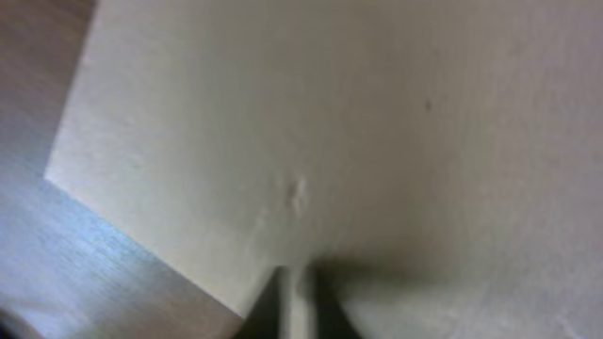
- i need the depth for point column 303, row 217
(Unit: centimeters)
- Approx. 10.1 centimeters
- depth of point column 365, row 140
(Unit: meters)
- Approx. 0.095 meters
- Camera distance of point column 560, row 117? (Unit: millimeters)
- Approx. 80 millimeters
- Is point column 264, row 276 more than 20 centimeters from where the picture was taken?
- No
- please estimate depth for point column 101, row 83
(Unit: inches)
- Approx. 4.7 inches
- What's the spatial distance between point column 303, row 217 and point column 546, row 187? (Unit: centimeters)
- Approx. 6.9 centimeters
